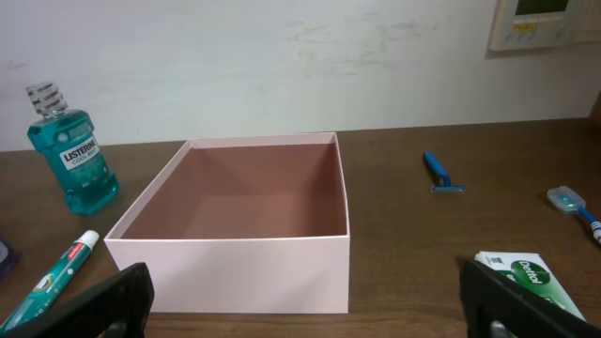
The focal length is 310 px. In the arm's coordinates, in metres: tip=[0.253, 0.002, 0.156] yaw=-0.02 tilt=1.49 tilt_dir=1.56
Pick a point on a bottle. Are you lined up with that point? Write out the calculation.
Bottle: pixel (61, 136)
Going straight down, the gripper lands: below the picture
Error right in the picture ≈ -0.307 m
Error up in the picture ≈ 0.284 m
Picture right, in the arm's axes = (cos(yaw), sin(yaw)) = (cos(-0.02), sin(-0.02)) = (1.000, -0.020)
Picture up, in the arm's axes = (-sin(yaw), cos(yaw)) = (0.020, 1.000)
Move = error right * picture right + error up * picture up = -0.307 * (1.000, -0.020) + 0.284 * (0.020, 1.000) = (-0.301, 0.290) m
New position = tip + move = (0.253, 0.002) + (-0.301, 0.290) = (-0.048, 0.292) m
Distance to move = sqrt((-0.301)^2 + 0.290^2) = 0.418 m
Lined up (within 0.02 m)? 0.418 >= 0.02, so no
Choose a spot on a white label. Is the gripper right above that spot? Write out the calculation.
White label: pixel (80, 154)
Going straight down, the gripper lands: below the picture
Error right in the picture ≈ -0.299 m
Error up in the picture ≈ 0.290 m
Picture right, in the arm's axes = (cos(yaw), sin(yaw)) = (cos(-0.02), sin(-0.02)) = (1.000, -0.020)
Picture up, in the arm's axes = (-sin(yaw), cos(yaw)) = (0.020, 1.000)
Move = error right * picture right + error up * picture up = -0.299 * (1.000, -0.020) + 0.290 * (0.020, 1.000) = (-0.293, 0.296) m
New position = tip + move = (0.253, 0.002) + (-0.293, 0.296) = (-0.040, 0.298) m
Distance to move = sqrt((-0.293)^2 + 0.296^2) = 0.416 m
Lined up (within 0.02 m)? 0.416 >= 0.02, so no
